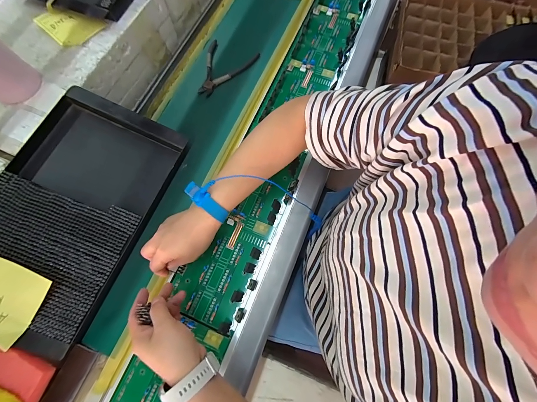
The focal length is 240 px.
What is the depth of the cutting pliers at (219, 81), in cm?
52.5
